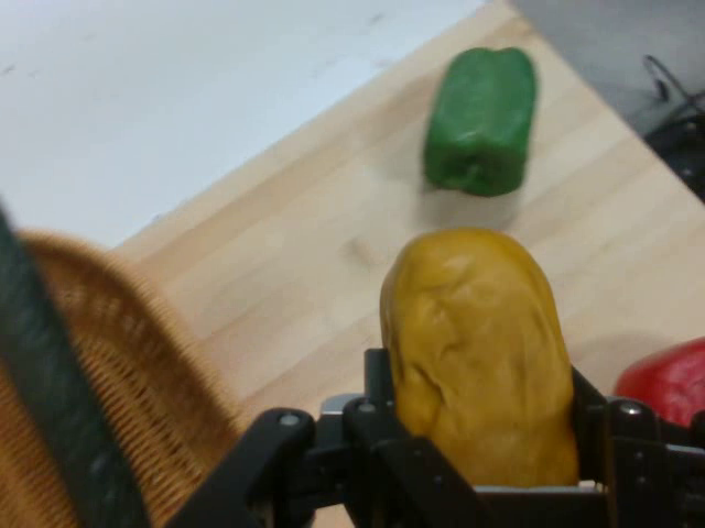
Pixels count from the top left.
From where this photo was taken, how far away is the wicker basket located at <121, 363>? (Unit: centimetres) 41.3 centimetres.
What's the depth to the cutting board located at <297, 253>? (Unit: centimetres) 44.4 centimetres.
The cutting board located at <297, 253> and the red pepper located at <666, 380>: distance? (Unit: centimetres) 23.1 centimetres.
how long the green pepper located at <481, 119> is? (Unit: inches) 3.4 inches.
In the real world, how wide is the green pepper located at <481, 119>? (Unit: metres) 0.059 metres.
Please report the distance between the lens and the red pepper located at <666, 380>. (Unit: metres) 0.333 metres.
